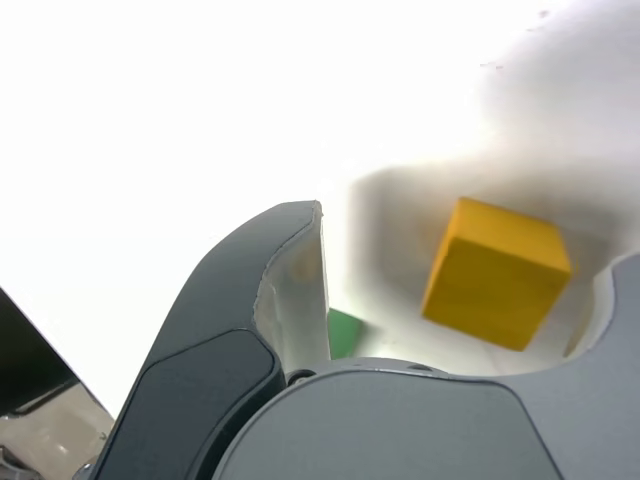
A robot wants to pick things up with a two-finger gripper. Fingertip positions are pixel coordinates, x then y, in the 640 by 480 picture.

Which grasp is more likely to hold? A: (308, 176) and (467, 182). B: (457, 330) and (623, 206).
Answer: B

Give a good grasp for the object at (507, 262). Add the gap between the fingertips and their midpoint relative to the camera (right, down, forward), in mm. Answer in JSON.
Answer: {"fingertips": [[422, 296], [543, 192]], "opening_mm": 70, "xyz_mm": [68, 4, 168]}

